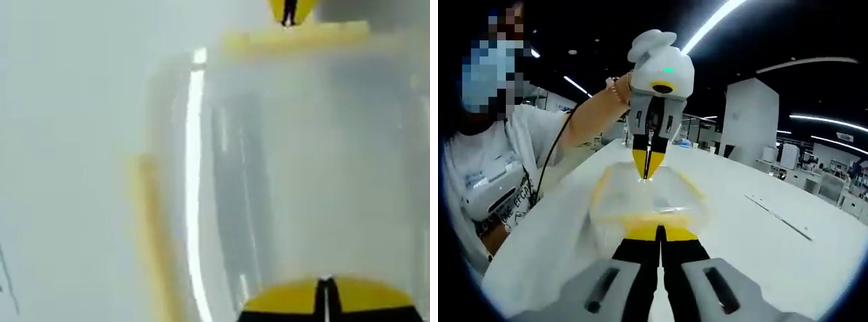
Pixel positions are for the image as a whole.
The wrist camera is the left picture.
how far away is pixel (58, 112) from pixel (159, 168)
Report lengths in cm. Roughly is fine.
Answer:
11 cm
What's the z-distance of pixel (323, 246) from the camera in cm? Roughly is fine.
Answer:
19 cm
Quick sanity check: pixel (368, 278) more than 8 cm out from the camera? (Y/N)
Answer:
Y
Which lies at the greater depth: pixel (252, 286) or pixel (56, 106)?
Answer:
Pixel (56, 106)
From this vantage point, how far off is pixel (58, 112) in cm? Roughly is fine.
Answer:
26 cm
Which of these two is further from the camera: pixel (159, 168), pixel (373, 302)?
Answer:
Pixel (159, 168)
